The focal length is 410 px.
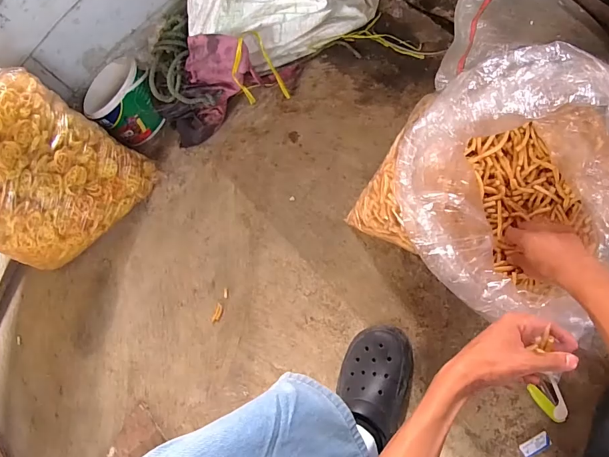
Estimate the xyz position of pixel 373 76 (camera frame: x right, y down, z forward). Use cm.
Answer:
(13.5, -34.8, 87.7)

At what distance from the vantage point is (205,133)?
0.964 m

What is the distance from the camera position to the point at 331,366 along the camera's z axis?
2.315 feet

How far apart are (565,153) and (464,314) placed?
0.325 m

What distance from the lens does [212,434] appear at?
35.4cm

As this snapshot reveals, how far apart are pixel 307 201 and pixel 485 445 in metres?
0.568

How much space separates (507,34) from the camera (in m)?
0.630

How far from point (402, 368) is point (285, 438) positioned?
0.851 feet

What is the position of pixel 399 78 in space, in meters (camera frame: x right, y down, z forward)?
(0.189, -0.338, 0.851)

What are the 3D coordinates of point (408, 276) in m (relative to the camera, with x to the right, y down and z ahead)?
(0.185, 0.085, 0.711)

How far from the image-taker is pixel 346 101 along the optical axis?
2.878 feet

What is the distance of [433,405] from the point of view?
0.346 metres

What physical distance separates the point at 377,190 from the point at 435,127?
0.747ft

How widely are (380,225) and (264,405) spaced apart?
1.166 ft

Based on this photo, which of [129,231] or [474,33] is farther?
[129,231]

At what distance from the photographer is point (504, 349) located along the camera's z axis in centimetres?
35.5

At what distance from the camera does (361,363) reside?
0.625 meters

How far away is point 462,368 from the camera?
0.362m

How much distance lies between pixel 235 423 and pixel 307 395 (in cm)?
13.1
